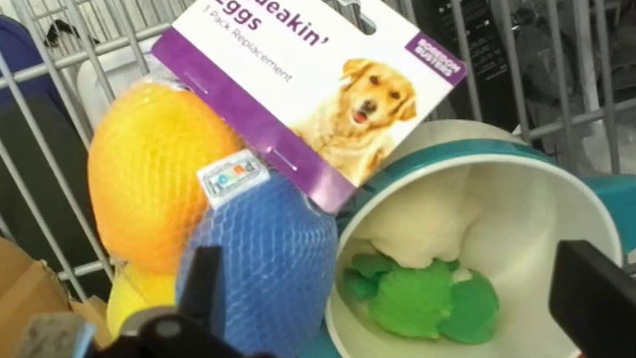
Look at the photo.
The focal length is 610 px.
Input: The spot at (214, 279) — depth, in inches? Number only.
Output: 5.3
Input: What's the range from the camera to the spot at (259, 76), in inches? Number only.
Output: 9.1
Input: For the spot at (473, 234) and the spot at (345, 9), which is farther from the camera?
Output: spot at (473, 234)
